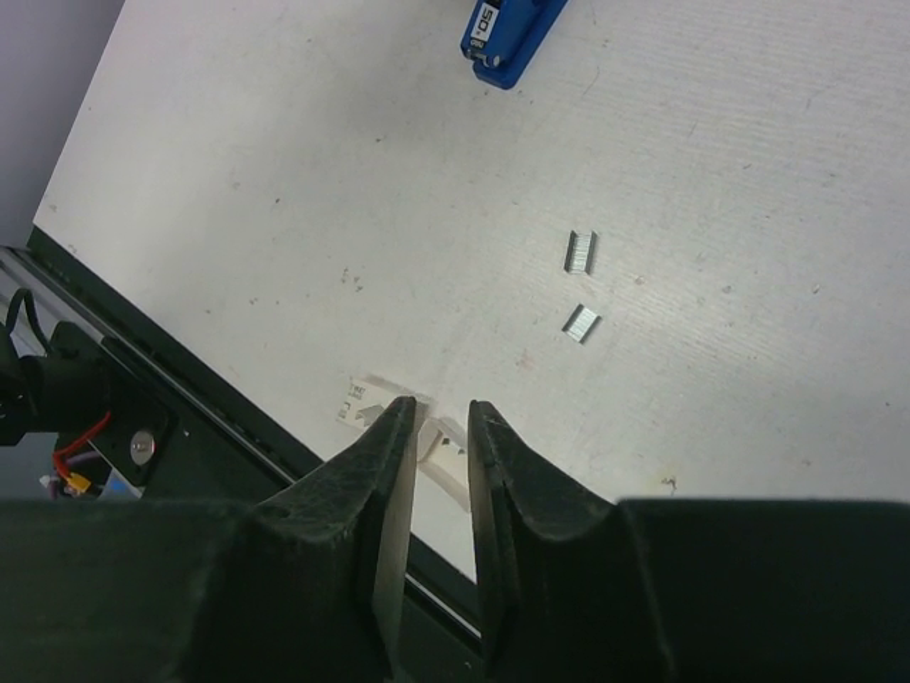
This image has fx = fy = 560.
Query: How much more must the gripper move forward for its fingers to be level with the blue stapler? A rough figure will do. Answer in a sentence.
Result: Measured along the approach axis, the fingertips are short of the blue stapler by 27 centimetres.
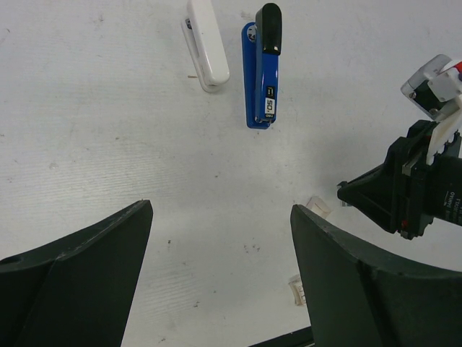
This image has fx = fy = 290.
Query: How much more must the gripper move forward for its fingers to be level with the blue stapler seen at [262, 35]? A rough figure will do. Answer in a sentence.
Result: Measured along the approach axis, the fingertips are short of the blue stapler by 27 centimetres.
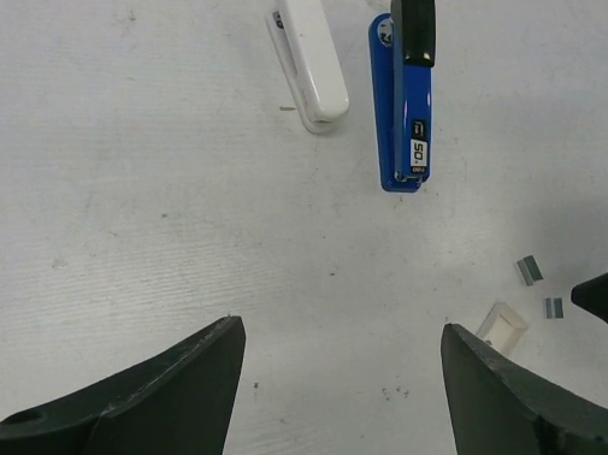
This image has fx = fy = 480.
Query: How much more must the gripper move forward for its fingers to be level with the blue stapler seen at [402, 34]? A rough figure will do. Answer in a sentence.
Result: Measured along the approach axis, the fingertips are short of the blue stapler by 27 centimetres.
